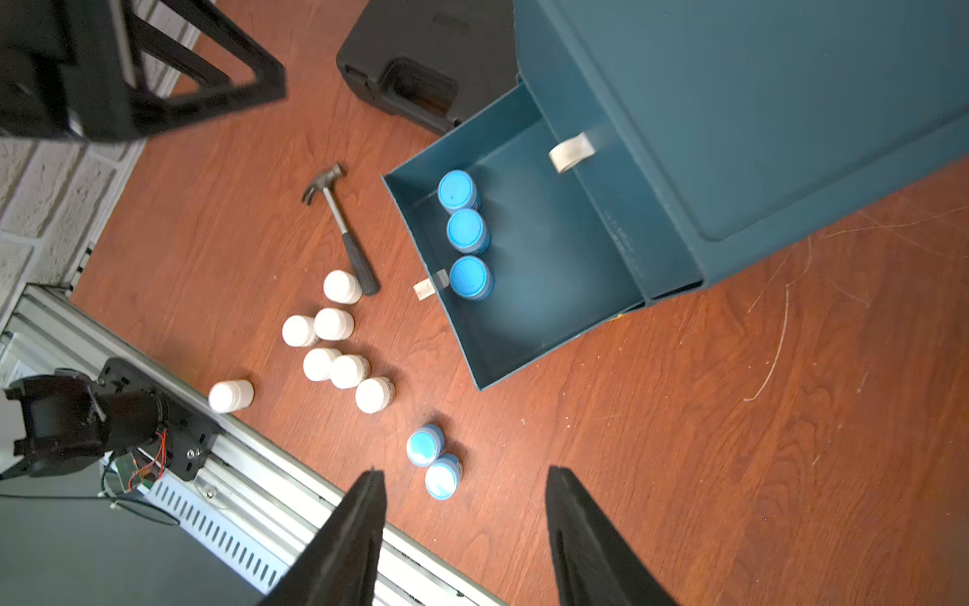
* **forward reach from the jaw tips to the blue can at 455,188:** 0.24 metres.
* **the black tool case at 425,57 camera depth:** 0.37 metres.
* **up/down move to align with the blue can at 455,188 (tool frame):** 0.04 metres up.
* **gripper-frame up/down to the black tool case at 425,57:** 0.14 metres up.
* **sideways move to the black tool case at 425,57:** 0.05 metres to the left.
